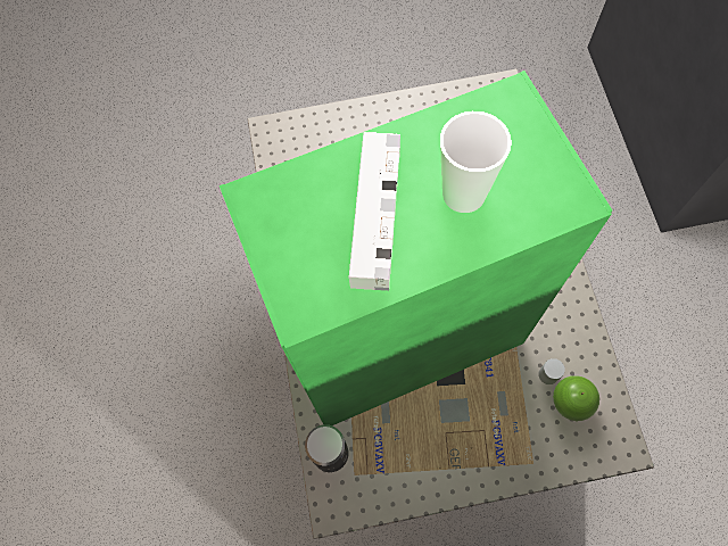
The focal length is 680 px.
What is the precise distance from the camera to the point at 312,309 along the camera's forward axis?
0.753 m

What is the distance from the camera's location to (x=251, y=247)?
0.783 m

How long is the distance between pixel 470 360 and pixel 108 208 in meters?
1.532

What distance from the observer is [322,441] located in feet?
3.666

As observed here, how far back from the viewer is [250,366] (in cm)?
206.3

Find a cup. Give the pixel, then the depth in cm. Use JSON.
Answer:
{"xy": [473, 150], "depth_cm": 76.1}

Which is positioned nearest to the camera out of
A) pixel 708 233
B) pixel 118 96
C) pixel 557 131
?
pixel 557 131

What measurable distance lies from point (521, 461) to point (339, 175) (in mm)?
677

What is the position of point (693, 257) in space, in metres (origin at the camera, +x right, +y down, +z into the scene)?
(1.038, -0.048, 2.147)

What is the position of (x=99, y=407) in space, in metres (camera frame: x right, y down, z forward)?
(-0.789, 0.402, 2.031)

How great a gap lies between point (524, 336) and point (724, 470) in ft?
3.548

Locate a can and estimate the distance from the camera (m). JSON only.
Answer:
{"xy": [327, 448], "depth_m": 1.113}

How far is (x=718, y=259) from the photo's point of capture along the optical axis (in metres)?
2.141

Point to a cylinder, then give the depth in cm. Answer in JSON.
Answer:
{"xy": [552, 371], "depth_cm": 122.3}

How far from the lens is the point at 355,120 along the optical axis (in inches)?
58.66

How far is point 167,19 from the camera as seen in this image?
8.426ft

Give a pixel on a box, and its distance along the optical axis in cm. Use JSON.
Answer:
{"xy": [374, 212], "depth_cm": 75.5}

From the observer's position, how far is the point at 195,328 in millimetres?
2114

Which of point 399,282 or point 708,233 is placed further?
point 708,233

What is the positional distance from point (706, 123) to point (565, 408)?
1.051m

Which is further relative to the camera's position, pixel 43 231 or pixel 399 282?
pixel 43 231
